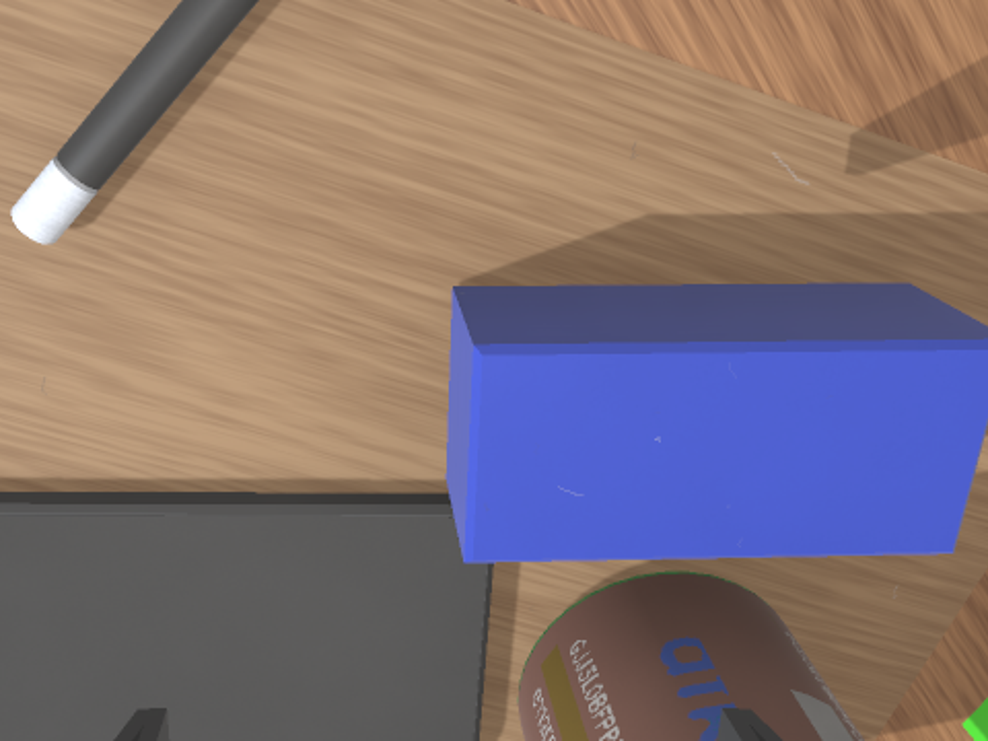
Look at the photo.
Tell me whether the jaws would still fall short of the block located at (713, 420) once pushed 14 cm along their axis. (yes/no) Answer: No
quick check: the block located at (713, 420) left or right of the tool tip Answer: Right
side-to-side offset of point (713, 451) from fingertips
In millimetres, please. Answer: 53 mm right
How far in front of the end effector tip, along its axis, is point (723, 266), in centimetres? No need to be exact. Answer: Approx. 10 cm
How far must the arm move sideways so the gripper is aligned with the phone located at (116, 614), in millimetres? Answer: 62 mm left
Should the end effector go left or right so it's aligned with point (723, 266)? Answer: Right
